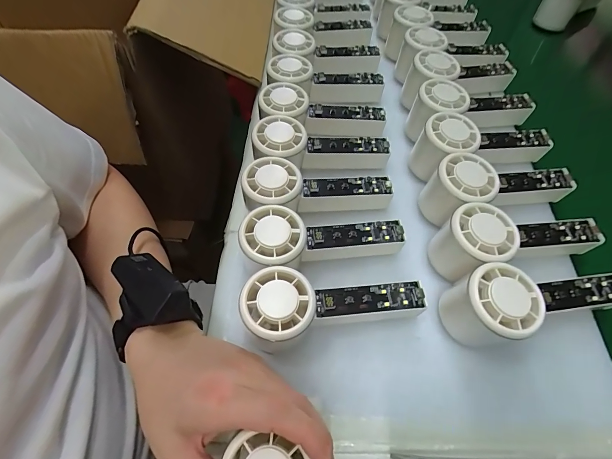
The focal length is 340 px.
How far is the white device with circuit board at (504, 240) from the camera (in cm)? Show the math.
Edge pixels: (427, 257), (594, 221)
True size ~ 15.5 cm
Size in pixels = sqrt((594 - 427)**2 + (257 - 221)**2) = 171 px
Depth = focal length * true size / size in pixels = 340 * 15.5 / 171 = 30.8 cm
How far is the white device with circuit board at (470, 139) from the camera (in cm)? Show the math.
Edge pixels: (407, 161), (548, 136)
True size ~ 15.7 cm
Size in pixels = sqrt((548 - 407)**2 + (161 - 136)**2) = 143 px
Depth = focal length * true size / size in pixels = 340 * 15.7 / 143 = 37.3 cm
